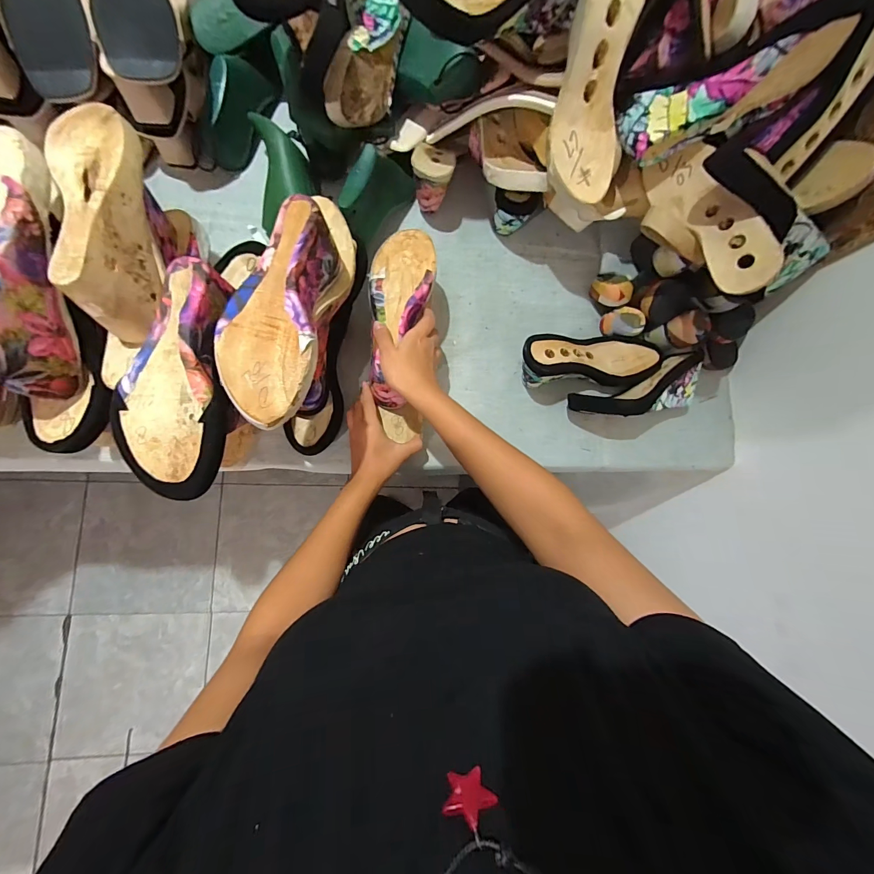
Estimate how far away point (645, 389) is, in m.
0.530
